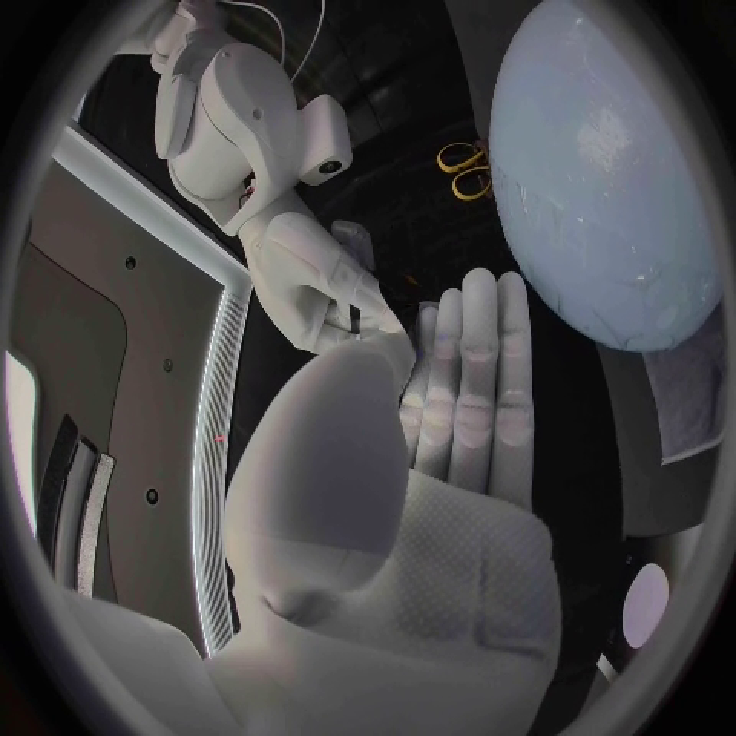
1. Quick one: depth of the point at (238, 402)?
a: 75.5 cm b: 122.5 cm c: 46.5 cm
b
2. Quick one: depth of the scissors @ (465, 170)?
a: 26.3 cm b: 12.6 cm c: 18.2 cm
a
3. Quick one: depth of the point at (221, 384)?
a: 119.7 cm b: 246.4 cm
a
